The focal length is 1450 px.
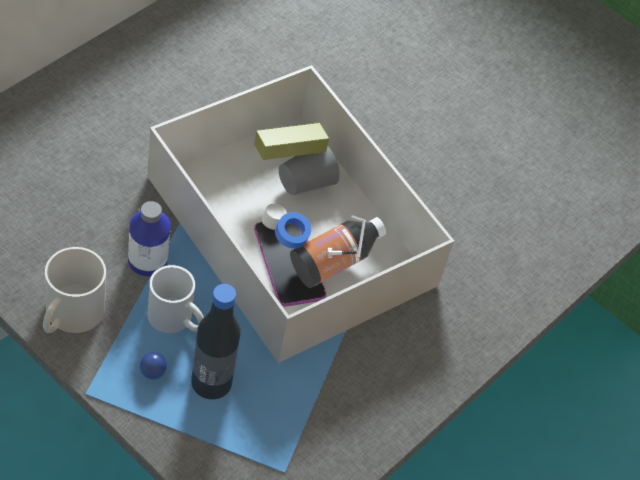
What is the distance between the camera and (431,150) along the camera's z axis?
245.3 centimetres

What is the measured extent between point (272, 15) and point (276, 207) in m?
0.467

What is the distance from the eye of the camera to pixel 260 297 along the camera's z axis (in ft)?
6.950

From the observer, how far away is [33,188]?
2.291 m

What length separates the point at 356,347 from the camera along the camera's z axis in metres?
2.195

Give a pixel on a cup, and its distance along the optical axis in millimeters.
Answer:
(309,172), 2300 millimeters

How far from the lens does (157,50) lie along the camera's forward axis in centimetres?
250.4

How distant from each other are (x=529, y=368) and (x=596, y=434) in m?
0.199

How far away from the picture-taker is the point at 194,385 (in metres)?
2.099

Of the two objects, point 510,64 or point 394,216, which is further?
point 510,64

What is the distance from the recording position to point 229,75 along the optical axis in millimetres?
2492

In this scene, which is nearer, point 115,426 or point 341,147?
point 115,426

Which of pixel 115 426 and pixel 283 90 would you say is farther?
pixel 283 90

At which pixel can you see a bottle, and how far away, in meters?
(216, 346), 1.992 meters

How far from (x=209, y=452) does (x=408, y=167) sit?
638 mm

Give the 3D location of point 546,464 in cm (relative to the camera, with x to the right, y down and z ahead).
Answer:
(46.3, 45.9, 295.8)

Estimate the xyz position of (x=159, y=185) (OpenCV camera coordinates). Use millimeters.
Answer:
(-255, -87, 2301)

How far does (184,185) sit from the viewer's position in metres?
2.208

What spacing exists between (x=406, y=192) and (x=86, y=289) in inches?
20.18
